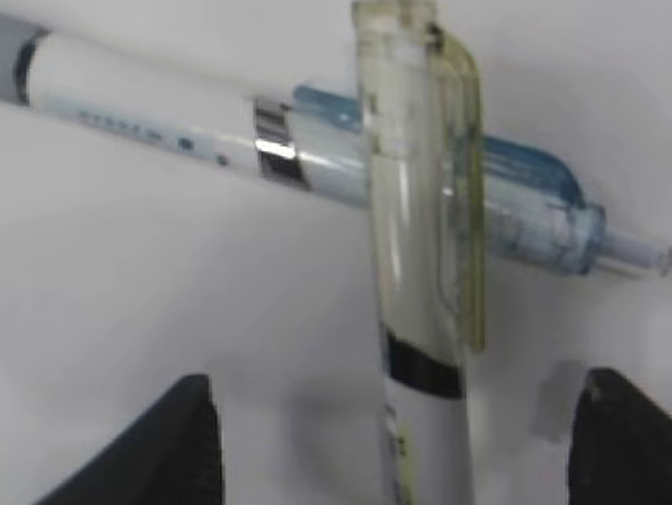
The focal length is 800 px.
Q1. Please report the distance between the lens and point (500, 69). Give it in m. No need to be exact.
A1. roughly 0.12 m

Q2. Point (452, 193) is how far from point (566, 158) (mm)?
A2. roughly 22 mm

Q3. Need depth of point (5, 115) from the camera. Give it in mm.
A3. roughly 128 mm

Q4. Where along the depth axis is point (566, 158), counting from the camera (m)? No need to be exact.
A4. roughly 0.12 m

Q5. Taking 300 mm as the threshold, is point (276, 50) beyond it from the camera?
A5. no

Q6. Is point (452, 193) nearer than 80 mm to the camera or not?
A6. no

